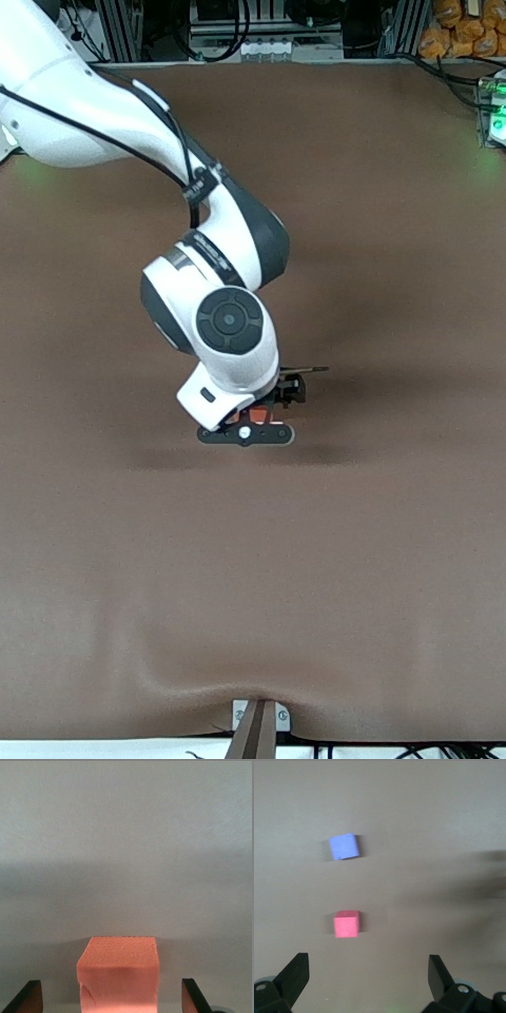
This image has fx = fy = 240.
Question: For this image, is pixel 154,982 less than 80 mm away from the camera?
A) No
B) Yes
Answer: A

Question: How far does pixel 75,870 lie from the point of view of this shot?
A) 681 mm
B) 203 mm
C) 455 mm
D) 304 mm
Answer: B

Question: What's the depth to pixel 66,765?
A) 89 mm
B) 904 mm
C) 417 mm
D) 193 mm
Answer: D

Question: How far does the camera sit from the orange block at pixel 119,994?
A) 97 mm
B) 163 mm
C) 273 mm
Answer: B

